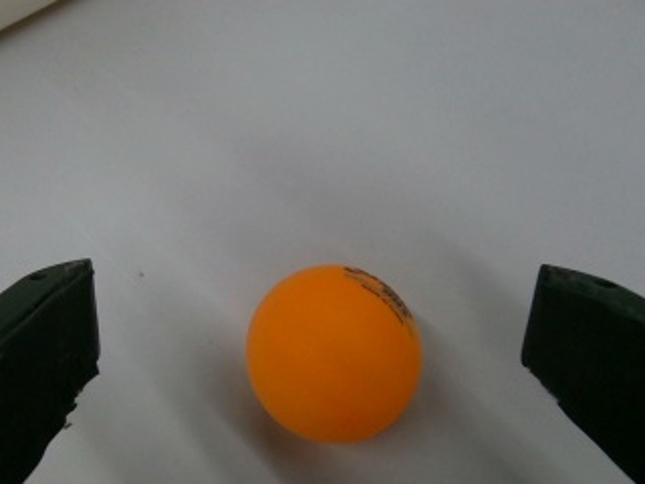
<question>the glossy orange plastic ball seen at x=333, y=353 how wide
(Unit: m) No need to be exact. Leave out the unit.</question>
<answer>0.04</answer>
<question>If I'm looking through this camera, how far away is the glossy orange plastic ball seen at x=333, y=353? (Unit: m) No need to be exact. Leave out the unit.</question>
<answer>0.09</answer>
